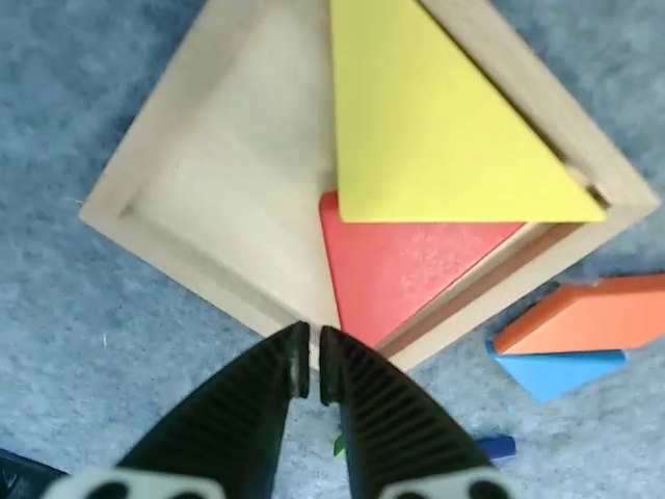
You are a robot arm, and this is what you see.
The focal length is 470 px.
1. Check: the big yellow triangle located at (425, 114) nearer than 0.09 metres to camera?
No
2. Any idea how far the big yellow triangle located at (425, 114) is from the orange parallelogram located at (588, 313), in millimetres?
Roughly 86 millimetres.
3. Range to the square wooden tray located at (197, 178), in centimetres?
That's 14 centimetres.
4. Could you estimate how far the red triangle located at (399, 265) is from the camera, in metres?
It's about 0.14 metres away.
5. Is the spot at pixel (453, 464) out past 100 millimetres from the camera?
No
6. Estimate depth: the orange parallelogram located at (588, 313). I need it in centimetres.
Its depth is about 15 centimetres.
